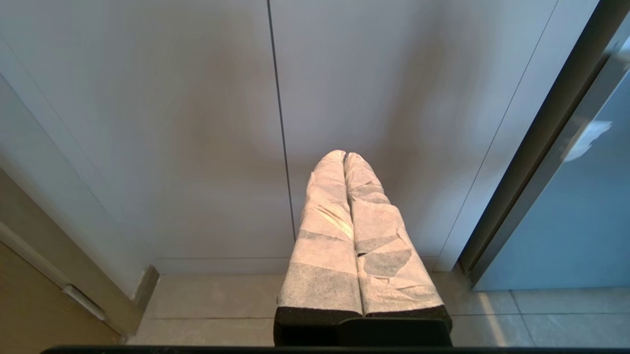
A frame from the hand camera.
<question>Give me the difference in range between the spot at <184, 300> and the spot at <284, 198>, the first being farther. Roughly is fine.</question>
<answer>Something like 24 centimetres.</answer>
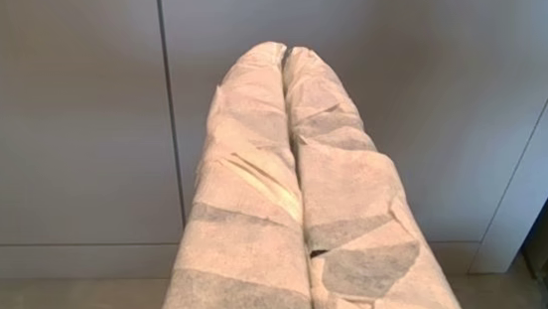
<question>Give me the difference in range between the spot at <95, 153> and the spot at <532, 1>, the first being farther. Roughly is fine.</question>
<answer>Something like 15 centimetres.</answer>
